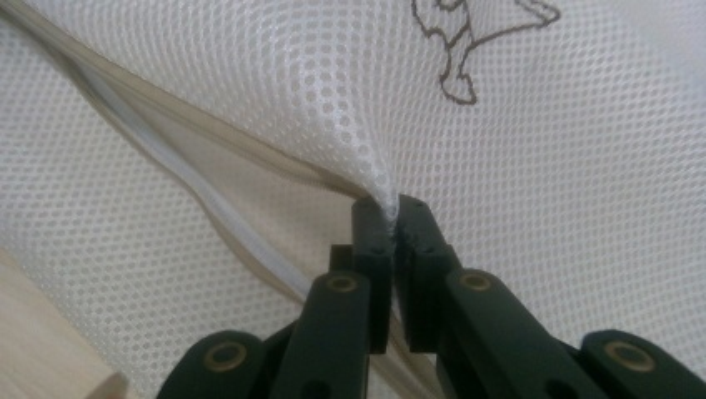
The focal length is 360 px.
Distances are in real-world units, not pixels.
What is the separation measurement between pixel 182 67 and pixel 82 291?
0.257 ft

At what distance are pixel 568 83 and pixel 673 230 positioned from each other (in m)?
0.078

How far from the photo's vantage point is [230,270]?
129mm

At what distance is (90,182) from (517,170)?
166 mm

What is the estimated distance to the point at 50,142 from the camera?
0.131 metres

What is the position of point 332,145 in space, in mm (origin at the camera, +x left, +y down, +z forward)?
(5, -14, 93)

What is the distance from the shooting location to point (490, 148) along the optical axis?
0.154 m

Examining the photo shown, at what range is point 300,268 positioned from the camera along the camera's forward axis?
5.04 inches

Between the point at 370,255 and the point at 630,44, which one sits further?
the point at 630,44

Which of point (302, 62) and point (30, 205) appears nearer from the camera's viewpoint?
point (302, 62)

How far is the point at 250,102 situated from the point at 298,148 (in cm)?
1.8

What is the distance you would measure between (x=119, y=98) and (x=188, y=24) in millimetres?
55

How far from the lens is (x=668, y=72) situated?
0.517 feet

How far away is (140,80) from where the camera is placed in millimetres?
116

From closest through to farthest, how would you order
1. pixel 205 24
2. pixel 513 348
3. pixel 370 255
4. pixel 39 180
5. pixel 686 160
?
1. pixel 513 348
2. pixel 370 255
3. pixel 205 24
4. pixel 39 180
5. pixel 686 160

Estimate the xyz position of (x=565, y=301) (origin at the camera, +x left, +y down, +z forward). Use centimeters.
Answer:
(-8.5, 4.1, 14.3)

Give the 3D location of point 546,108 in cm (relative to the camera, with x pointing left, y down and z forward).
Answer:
(-8.5, -4.0, 15.8)

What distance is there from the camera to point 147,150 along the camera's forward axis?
0.133 meters

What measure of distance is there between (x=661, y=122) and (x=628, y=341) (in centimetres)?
14.5

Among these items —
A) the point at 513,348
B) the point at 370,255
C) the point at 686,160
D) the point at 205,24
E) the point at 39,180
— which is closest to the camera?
the point at 513,348

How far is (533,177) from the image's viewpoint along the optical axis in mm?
154

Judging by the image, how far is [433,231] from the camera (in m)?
0.083

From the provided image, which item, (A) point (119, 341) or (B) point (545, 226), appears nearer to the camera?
(A) point (119, 341)
